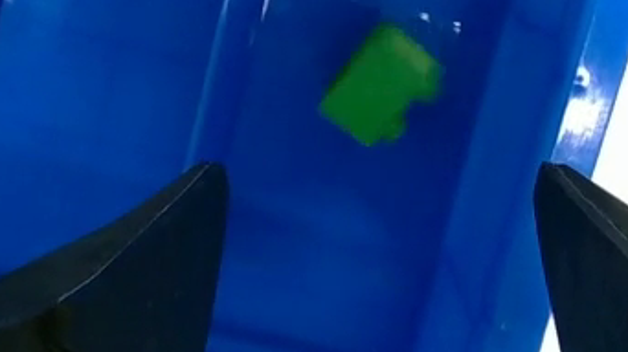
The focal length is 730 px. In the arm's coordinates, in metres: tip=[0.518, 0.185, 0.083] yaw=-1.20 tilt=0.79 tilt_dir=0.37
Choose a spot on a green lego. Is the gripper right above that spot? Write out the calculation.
Green lego: at (390, 76)
Where the gripper would land: (381, 136)
Error right in the picture ≈ 0.002 m
Error up in the picture ≈ 0.017 m
Picture right, in the arm's axes = (cos(yaw), sin(yaw)) = (cos(-1.20), sin(-1.20)) = (0.362, -0.932)
Picture up, in the arm's axes = (-sin(yaw), cos(yaw)) = (0.932, 0.362)
Move = error right * picture right + error up * picture up = 0.002 * (0.362, -0.932) + 0.017 * (0.932, 0.362) = (0.017, 0.004) m
New position = tip + move = (0.518, 0.185) + (0.017, 0.004) = (0.535, 0.189) m
Distance to move = sqrt(0.017^2 + 0.004^2) = 0.017 m
Lined up (within 0.02 m)? 0.017 < 0.02, so yes
